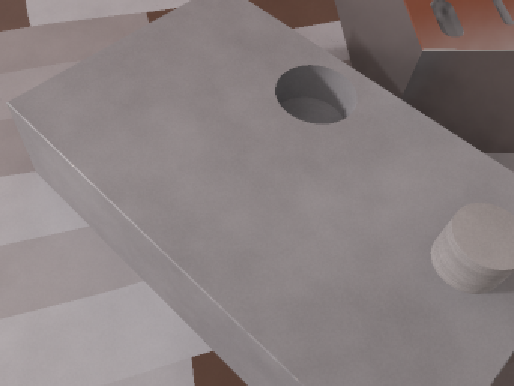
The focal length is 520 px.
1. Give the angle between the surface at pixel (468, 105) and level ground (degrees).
roughly 90 deg
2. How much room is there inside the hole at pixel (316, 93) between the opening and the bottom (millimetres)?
roughly 21 mm
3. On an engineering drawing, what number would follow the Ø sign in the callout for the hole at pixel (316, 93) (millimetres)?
roughly 38 mm
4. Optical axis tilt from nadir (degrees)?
roughly 36 deg
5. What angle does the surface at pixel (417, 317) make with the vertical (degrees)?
roughly 90 deg
